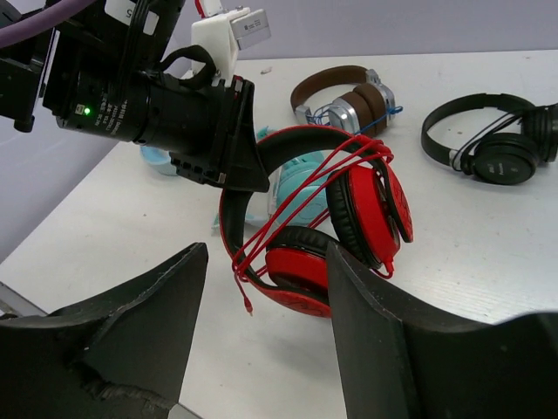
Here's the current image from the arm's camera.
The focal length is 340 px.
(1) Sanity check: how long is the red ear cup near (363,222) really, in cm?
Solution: Approx. 7.6 centimeters.
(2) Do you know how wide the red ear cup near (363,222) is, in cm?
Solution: Approx. 4.3 centimeters.
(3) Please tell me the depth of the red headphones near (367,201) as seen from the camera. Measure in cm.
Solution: Approx. 24.7 centimeters.
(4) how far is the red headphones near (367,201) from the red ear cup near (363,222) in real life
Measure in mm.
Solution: Approx. 16 millimeters.
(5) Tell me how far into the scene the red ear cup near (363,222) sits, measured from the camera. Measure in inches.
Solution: Approx. 9.6 inches.
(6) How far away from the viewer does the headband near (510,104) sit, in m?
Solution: Approx. 0.488 meters.
